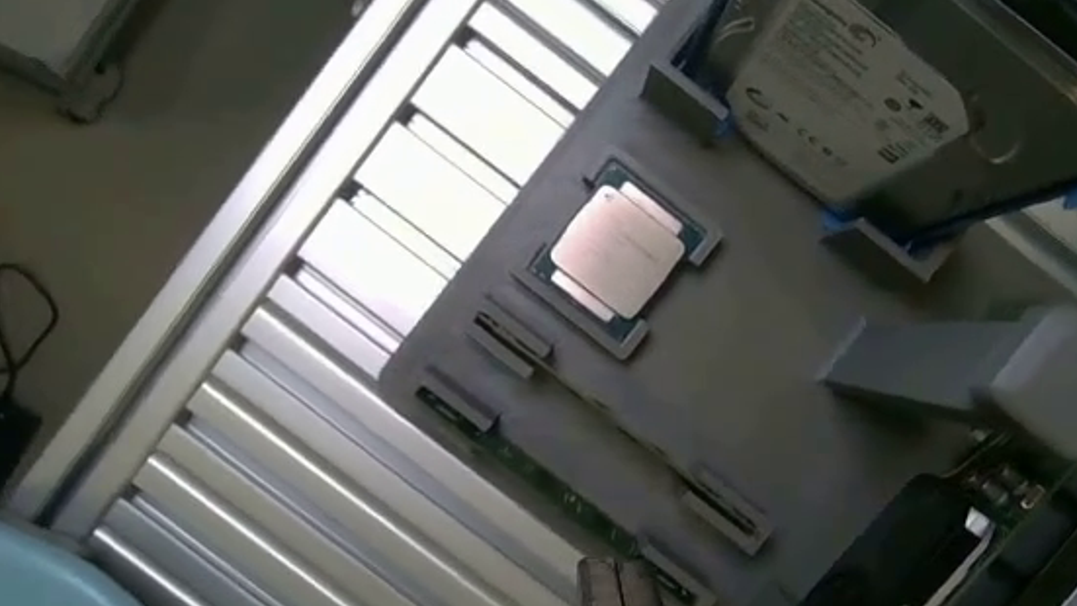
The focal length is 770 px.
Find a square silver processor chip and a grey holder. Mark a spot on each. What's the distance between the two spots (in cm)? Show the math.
Square silver processor chip: at (618, 251), depth ≈ 29.8 cm
Grey holder: at (1048, 374), depth ≈ 17.5 cm
Difference across the image ≈ 10.0 cm
Depth difference = 29.8 - 17.5 = 12.3 cm
Total distance = √(difference across the image² + depth difference²) = √(10.0² + 12.3²) = 15.9 cm
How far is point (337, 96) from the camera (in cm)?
31.6
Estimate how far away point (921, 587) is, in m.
0.244
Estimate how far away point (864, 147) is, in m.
0.243
